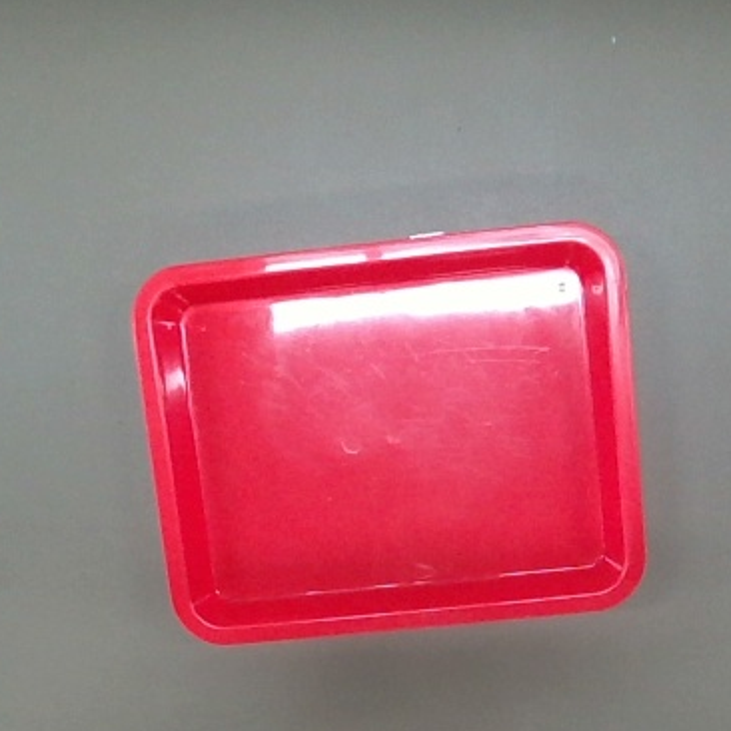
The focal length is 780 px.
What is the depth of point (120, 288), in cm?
54.6
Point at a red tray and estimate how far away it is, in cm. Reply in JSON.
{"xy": [398, 456], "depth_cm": 55.3}
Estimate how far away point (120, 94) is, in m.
0.53
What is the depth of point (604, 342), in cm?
52.4
